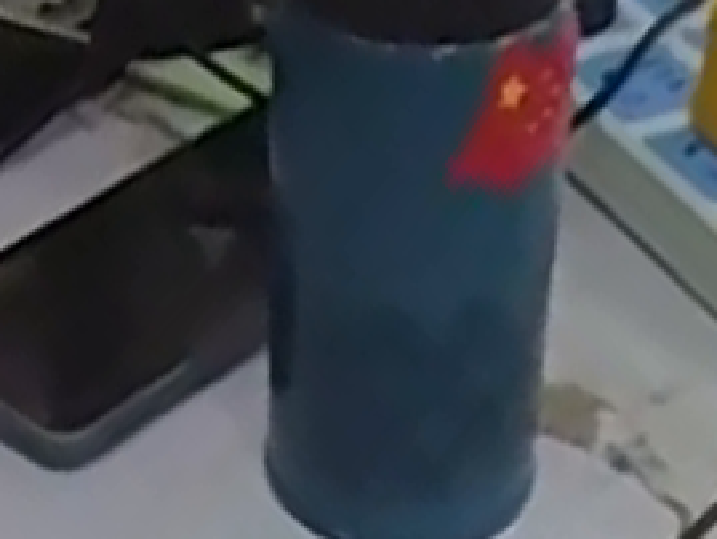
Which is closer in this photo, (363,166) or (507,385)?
(363,166)

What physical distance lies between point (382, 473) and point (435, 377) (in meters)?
0.026

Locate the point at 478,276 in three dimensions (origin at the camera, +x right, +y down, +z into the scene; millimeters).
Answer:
(25, 1, 439)

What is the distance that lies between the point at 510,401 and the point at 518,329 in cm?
1.9

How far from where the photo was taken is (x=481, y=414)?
0.464 metres

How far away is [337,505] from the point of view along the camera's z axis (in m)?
0.471

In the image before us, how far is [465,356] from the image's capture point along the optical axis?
1.473 ft

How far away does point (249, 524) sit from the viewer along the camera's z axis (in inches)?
18.83

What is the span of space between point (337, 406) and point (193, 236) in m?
0.149

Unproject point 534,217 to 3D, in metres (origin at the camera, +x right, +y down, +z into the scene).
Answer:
(0.038, -0.011, 0.448)

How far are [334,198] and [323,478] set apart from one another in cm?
7.3

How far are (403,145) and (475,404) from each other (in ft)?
0.249

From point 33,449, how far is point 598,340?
14.9 cm

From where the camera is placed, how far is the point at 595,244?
550 mm

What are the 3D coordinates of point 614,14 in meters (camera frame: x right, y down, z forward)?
(0.075, -0.076, 0.615)

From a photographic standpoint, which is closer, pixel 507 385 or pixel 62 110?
pixel 507 385

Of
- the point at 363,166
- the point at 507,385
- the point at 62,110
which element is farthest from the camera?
the point at 62,110

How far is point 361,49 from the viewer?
0.414 meters

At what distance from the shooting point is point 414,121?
409 mm

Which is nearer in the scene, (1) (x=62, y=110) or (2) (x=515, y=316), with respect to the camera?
(2) (x=515, y=316)

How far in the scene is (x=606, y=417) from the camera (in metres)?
0.520

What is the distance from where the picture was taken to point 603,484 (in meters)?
0.503

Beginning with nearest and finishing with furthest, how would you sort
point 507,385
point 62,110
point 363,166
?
1. point 363,166
2. point 507,385
3. point 62,110
